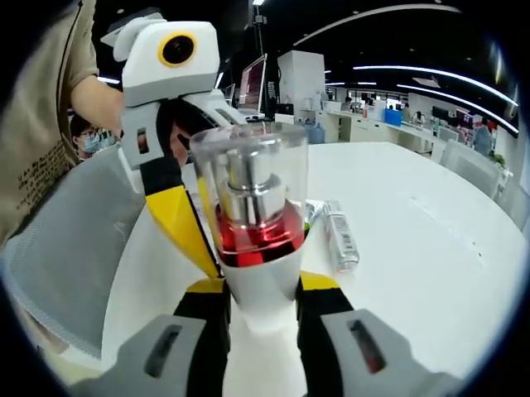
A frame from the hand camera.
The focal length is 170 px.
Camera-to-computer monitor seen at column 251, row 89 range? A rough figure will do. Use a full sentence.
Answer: The computer monitor seen at column 251, row 89 lies at roughly 62 centimeters from the camera.
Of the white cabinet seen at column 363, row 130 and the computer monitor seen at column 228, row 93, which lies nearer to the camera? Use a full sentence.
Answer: Measured from the camera, the closer of the white cabinet seen at column 363, row 130 and the computer monitor seen at column 228, row 93 is the computer monitor.
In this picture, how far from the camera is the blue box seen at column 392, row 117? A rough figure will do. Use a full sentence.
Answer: The blue box seen at column 392, row 117 has a depth from the camera of 186 centimeters.
